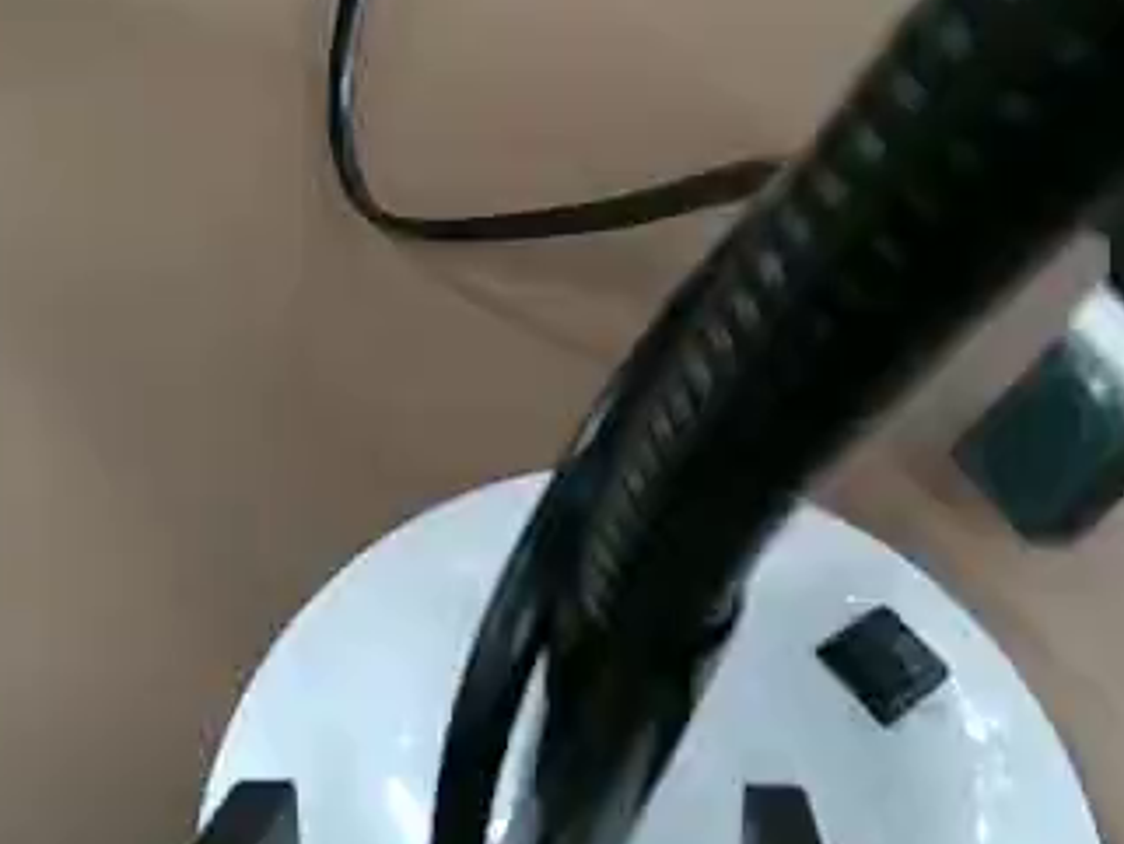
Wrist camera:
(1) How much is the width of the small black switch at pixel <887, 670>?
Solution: 1.6 cm.
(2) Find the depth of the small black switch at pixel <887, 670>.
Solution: 21.9 cm.
